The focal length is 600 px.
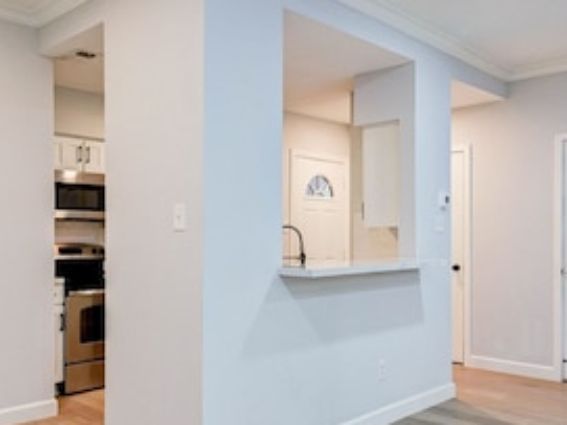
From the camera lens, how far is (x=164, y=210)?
2878mm

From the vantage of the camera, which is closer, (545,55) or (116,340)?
(116,340)

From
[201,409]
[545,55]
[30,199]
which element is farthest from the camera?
[545,55]

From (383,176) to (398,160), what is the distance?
7.1 inches

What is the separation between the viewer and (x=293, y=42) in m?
3.75

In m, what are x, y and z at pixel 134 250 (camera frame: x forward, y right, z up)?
(3.02, -0.78, -0.20)

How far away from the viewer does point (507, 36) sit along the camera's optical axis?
4.69 m

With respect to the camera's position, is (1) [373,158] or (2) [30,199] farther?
(1) [373,158]

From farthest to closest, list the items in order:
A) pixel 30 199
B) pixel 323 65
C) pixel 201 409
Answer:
pixel 323 65 > pixel 30 199 > pixel 201 409

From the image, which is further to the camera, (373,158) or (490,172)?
(490,172)

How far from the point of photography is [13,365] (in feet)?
11.4

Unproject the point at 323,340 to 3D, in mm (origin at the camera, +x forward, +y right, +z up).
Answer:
(3385, 200, -716)

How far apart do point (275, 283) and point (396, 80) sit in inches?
77.4

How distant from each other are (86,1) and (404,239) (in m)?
2.55

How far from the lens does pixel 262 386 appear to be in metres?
2.97

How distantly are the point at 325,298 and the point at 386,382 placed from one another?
0.91 meters

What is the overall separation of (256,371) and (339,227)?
383cm

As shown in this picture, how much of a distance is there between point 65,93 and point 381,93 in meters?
2.51

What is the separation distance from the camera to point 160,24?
291cm

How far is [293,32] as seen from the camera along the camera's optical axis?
356 centimetres

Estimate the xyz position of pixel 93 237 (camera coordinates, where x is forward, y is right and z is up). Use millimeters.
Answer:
(5113, -1708, -225)

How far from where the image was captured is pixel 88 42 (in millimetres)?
3477

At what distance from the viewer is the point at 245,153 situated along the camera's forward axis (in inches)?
116
